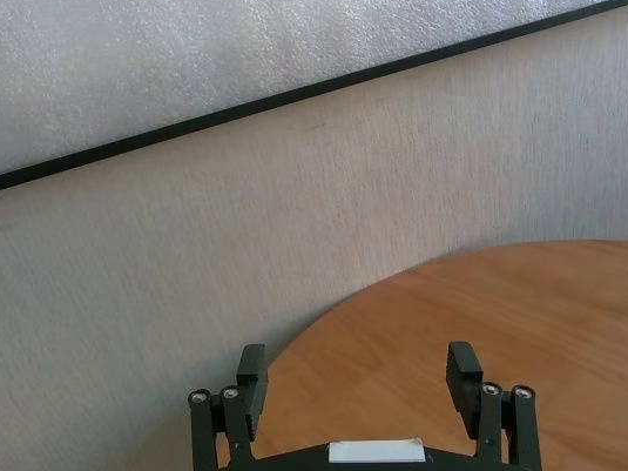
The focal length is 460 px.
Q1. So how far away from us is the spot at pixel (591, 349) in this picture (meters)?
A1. 0.39 m, roughly.

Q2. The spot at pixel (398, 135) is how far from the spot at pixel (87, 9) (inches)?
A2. That's roughly 12 in.

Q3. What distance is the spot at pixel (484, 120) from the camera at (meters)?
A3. Roughly 0.54 m.

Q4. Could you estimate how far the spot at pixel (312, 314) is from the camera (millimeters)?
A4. Its depth is about 547 mm.

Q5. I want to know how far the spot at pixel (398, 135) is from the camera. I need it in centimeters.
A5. 50 cm from the camera.

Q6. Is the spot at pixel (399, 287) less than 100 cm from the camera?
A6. Yes.

